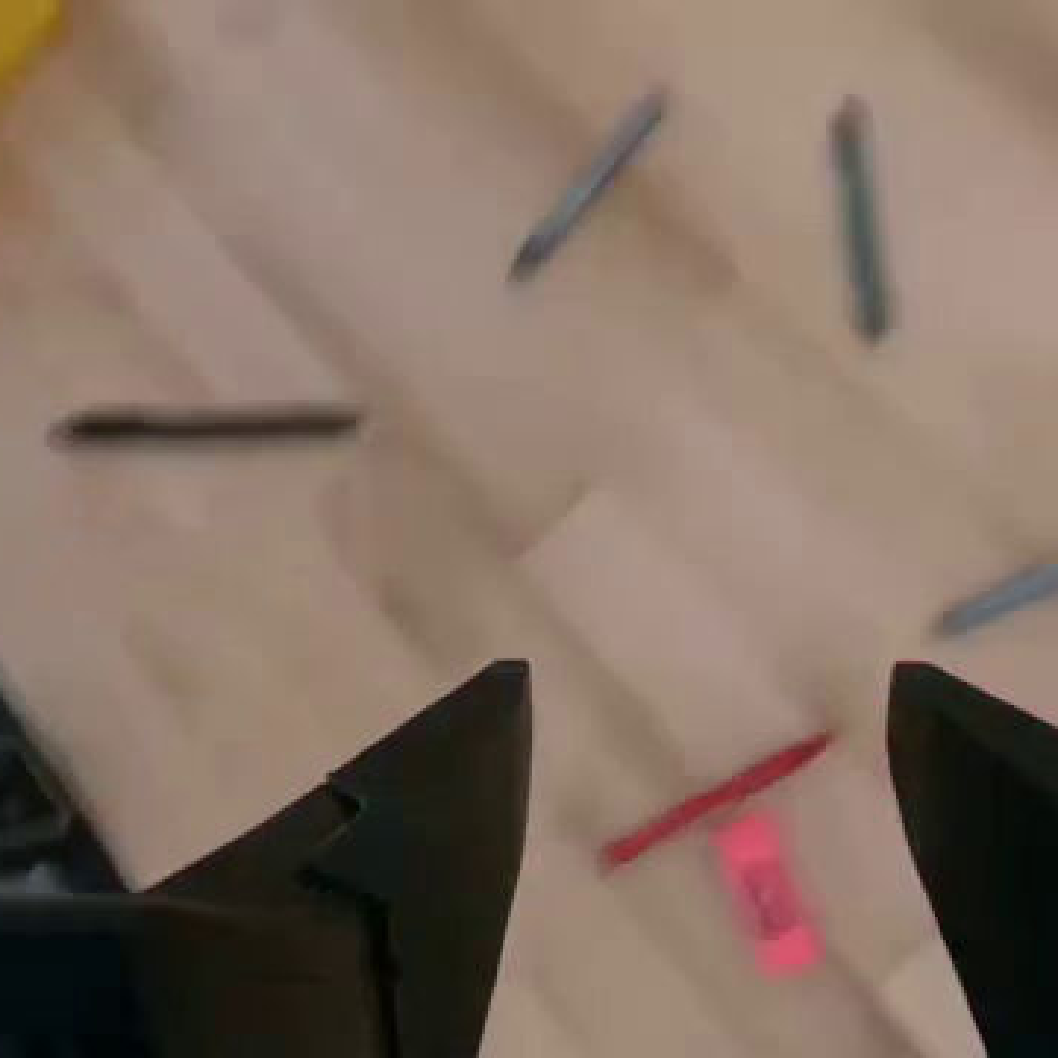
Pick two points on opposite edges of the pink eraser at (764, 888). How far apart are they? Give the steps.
Physical size ≈ 5.1 cm
Edges: (737, 820), (797, 970)
Size in pixels = √((797 - 737)² + (970 - 820)²) = 162 px
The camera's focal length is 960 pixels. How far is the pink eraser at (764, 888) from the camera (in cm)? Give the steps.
Distance = focal length × physical size / size in pixels = 960 × 5.1 / 162 = 30.2 cm
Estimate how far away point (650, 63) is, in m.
0.371
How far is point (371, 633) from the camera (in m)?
0.365
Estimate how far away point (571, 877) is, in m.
0.334
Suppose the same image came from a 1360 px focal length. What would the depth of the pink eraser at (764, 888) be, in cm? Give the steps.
Distance = focal length × physical size / size in pixels = 1360 × 5.1 / 162 = 42.8 cm
